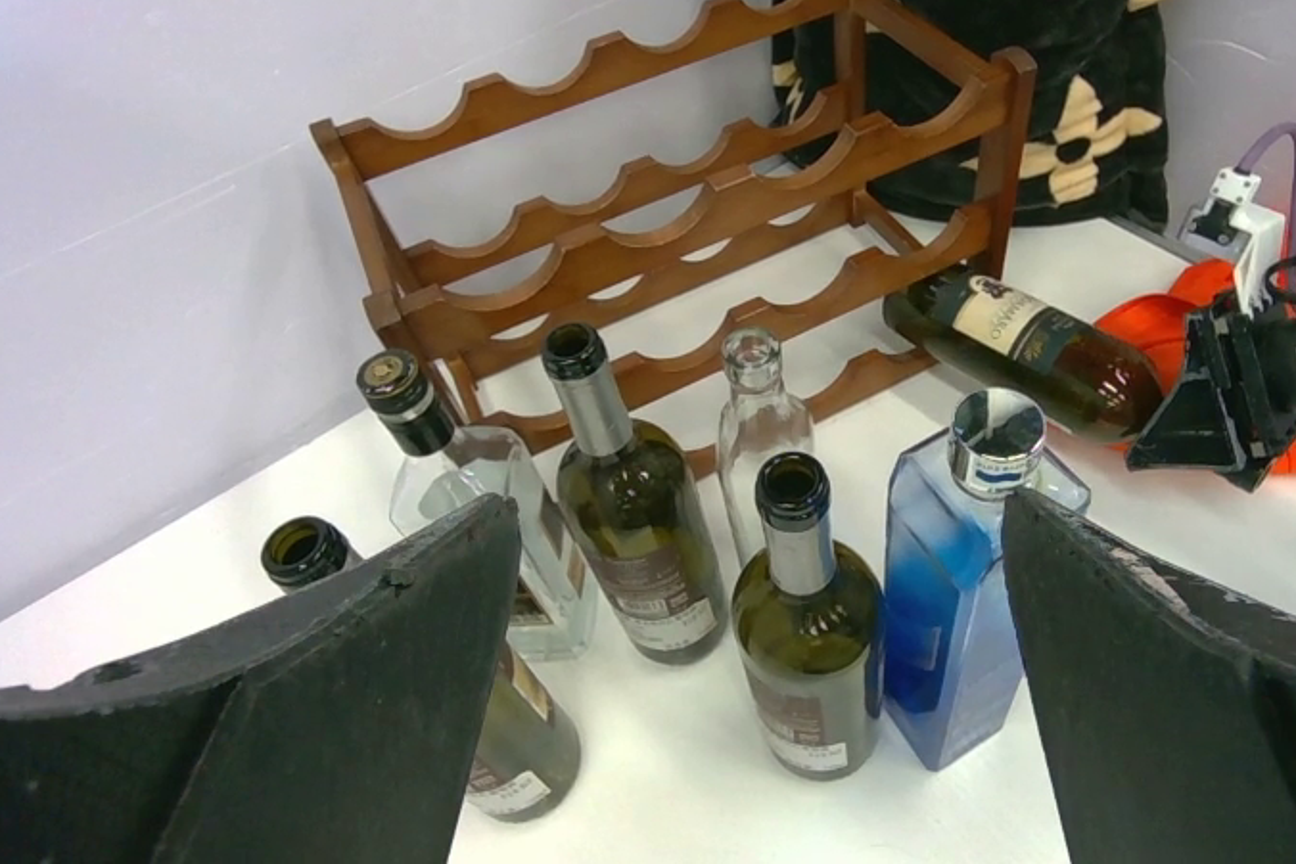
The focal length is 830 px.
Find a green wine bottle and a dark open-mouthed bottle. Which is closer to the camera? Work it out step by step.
Green wine bottle: pixel (808, 600), depth: about 36.8 cm
Dark open-mouthed bottle: pixel (1001, 336), depth: about 59.1 cm
Comparison: 36.8 < 59.1
Closer: green wine bottle
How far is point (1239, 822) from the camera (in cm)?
7.5
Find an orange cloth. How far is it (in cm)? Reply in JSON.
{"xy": [1147, 318], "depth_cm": 63.1}
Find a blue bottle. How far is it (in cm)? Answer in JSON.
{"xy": [984, 460], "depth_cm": 29.5}
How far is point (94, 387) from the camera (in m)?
0.607
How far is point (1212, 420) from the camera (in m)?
0.505
